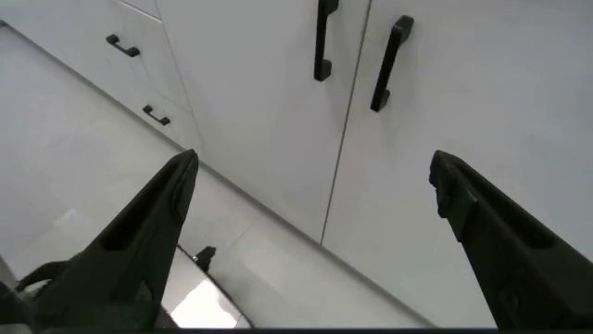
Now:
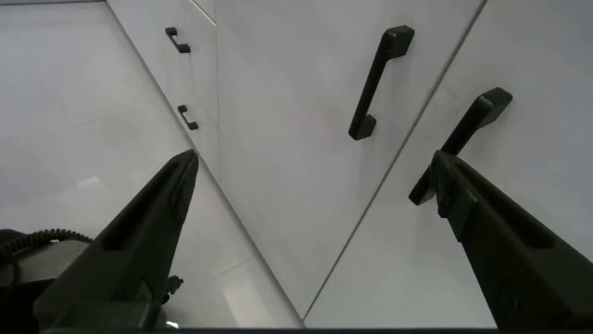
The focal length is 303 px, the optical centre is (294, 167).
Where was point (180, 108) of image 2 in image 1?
[145, 109]
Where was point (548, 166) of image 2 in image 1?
[443, 57]
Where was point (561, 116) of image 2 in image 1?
[441, 25]
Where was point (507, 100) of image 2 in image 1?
[410, 23]
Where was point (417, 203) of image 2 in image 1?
[377, 110]
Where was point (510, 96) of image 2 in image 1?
[412, 19]
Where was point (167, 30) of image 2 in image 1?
[107, 38]
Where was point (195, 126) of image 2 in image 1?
[167, 121]
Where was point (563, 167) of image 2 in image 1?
[451, 55]
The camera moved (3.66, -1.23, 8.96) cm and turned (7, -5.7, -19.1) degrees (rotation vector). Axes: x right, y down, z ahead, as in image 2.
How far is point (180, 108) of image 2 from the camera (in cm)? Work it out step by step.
Same point in image 1: (145, 109)
Lens distortion: small
Corrected for the turn = (145, 109) rotated by (-7, 5.7, 19.1) degrees = (202, 110)
Shift in x = 202 − 180 = 22 px
Pixels from centre = 202 − 294 = -92 px
Depth = (focal length × move right − pixels from centre × move ahead) / shift = (303 × 3.66 − (-92) × 8.96) / 22 = (1108.98 − (-824.32)) / 22 = 1933.3 / 22 = 87.9 cm
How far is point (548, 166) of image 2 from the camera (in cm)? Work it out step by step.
Same point in image 1: (443, 57)
Lens distortion: small
Corrected for the turn = (443, 57) rotated by (-7, 5.7, 19.1) degrees = (501, 152)
Shift in x = 501 − 548 = -47 px
Pixels from centre = 501 − 294 = 207 px
Depth = (focal length × move right − pixels from centre × move ahead) / shift = (303 × 3.66 − 207 × 8.96) / (-47) = (1108.98 − 1854.72) / (-47) = -745.74 / (-47) = 15.9 cm
